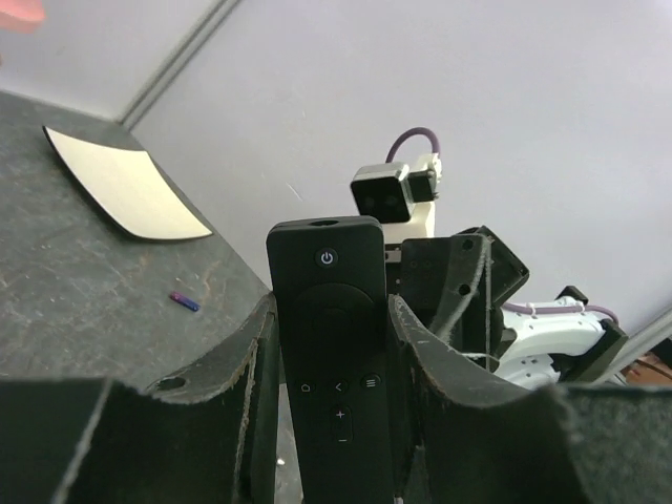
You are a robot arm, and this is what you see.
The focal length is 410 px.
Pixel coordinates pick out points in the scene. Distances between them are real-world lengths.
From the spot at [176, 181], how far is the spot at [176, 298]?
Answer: 405 mm
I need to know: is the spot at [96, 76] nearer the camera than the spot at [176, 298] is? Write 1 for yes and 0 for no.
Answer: 0
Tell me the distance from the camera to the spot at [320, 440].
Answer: 156 mm
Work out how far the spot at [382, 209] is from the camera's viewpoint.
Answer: 313 mm
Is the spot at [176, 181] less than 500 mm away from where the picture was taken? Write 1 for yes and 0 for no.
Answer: 0
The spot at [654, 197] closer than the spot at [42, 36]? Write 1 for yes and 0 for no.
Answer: 0
